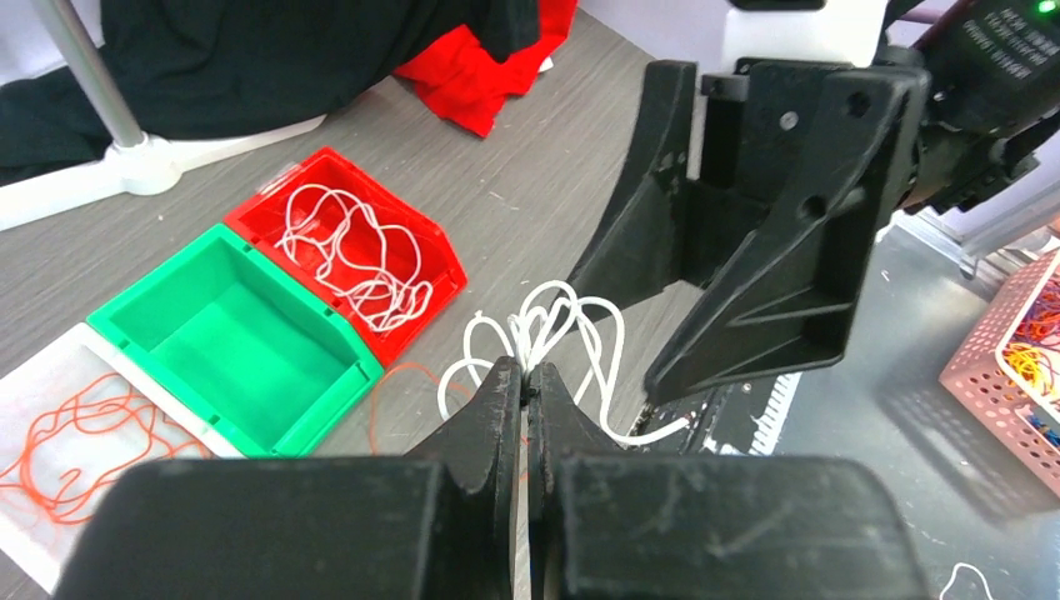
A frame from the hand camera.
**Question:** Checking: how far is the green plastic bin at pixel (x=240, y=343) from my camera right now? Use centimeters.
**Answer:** Maybe 48.2 cm.

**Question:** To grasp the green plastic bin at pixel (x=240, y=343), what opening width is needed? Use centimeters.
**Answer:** About 12.0 cm.

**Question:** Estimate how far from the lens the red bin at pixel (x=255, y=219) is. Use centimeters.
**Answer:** Around 46.6 cm.

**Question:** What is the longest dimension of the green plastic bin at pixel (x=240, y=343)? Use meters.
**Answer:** Best guess, 0.183 m.

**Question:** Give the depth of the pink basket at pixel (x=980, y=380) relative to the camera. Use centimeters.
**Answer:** I'd say 61.2 cm.

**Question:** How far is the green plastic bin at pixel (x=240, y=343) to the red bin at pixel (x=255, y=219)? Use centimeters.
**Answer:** About 11.2 cm.

